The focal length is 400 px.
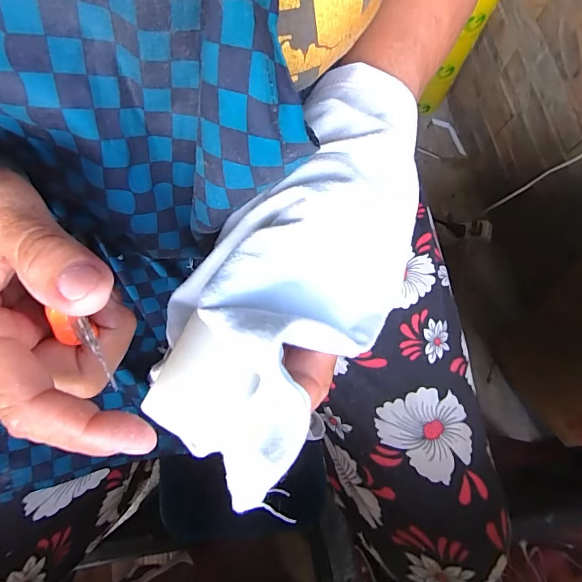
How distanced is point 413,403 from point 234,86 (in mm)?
219

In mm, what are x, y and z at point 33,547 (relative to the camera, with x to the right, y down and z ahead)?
(-177, 177, 272)

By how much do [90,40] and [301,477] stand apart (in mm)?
663

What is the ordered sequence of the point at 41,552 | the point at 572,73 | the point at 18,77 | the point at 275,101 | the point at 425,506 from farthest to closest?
1. the point at 572,73
2. the point at 41,552
3. the point at 425,506
4. the point at 18,77
5. the point at 275,101

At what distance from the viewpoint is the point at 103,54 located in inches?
6.25

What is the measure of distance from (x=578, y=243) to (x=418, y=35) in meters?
0.59

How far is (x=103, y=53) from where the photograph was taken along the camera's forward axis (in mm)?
158

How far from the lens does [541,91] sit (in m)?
0.69

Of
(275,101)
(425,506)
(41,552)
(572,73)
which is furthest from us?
(572,73)

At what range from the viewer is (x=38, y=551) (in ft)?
0.90

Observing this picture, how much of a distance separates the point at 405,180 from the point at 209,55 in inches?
3.87

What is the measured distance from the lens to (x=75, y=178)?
0.19 m

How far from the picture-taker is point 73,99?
0.16 metres

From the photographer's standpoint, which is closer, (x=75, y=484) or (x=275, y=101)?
(x=275, y=101)

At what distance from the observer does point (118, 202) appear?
0.19 m

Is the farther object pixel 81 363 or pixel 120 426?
pixel 81 363

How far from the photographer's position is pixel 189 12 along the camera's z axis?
0.15m

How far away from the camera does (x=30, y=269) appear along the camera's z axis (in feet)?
0.41

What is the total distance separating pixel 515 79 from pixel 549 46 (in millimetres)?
84

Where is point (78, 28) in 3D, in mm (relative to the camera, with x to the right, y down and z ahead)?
(-81, -100, 150)

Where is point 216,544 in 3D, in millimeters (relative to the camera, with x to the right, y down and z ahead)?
(-107, 364, 567)

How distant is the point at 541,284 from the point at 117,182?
2.521 ft

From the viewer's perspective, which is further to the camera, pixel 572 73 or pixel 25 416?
pixel 572 73
